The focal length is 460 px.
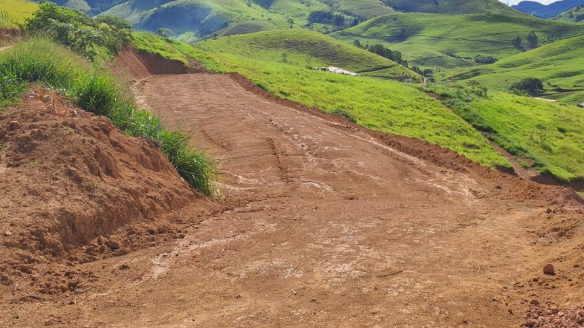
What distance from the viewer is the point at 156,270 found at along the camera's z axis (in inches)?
220

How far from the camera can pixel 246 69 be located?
31.8 meters

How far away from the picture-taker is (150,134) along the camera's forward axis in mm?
9529

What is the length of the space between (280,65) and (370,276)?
35.8m

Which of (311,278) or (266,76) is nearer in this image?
(311,278)

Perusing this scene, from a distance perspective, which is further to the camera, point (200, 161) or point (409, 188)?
point (409, 188)

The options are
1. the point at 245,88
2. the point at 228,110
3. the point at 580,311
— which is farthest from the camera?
the point at 245,88

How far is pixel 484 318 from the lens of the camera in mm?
4666

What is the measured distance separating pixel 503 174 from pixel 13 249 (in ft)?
45.7

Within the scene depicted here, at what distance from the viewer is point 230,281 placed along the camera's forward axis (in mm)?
5407

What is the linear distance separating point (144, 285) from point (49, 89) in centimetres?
645

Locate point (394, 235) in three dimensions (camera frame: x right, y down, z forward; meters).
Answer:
(1.62, 1.14, 7.37)

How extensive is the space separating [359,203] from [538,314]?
17.1 feet

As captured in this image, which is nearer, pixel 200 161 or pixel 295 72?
pixel 200 161

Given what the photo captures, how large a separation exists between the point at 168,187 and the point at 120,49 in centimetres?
2217

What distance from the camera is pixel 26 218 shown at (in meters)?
5.50

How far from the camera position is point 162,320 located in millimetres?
4405

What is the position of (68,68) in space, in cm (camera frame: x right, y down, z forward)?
(-546, -233, 1128)

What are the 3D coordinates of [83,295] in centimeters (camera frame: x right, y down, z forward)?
(-221, 139, 487)

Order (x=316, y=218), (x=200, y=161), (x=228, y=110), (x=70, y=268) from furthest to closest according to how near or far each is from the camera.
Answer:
(x=228, y=110), (x=200, y=161), (x=316, y=218), (x=70, y=268)

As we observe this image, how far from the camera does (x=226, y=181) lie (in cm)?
1067

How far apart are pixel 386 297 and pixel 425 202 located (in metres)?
5.94

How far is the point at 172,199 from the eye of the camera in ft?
25.7
